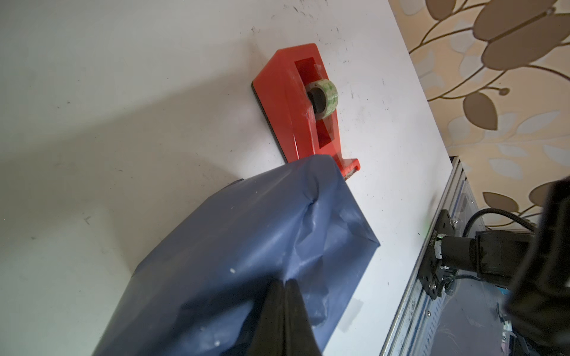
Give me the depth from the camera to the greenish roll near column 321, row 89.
around 20.7 centimeters
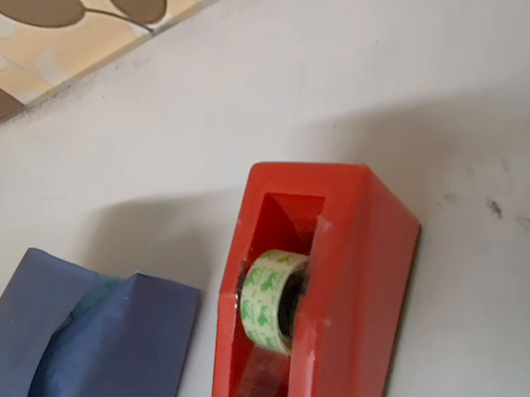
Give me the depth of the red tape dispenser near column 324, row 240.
around 17.4 centimeters
